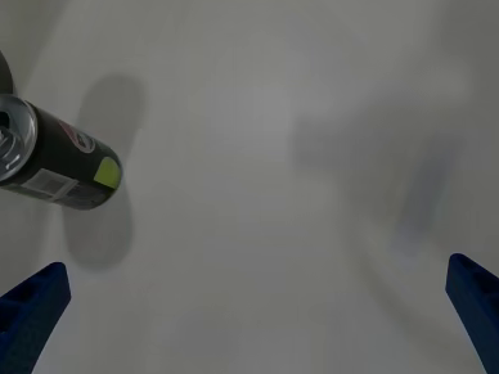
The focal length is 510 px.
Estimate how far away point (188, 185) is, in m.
0.36
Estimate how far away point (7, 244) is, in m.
0.38
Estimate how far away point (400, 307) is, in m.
0.31
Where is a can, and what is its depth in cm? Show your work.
Pixel: (1, 142)
Edges: (26, 194), (52, 116)
Span in the image = sqrt((52 - 26)**2 + (194 - 116)**2) = 82 px
Actual span ~ 4.9 cm
Depth = focal length * actual span / span in the image = 510 * 4.9 / 82 = 30.5 cm
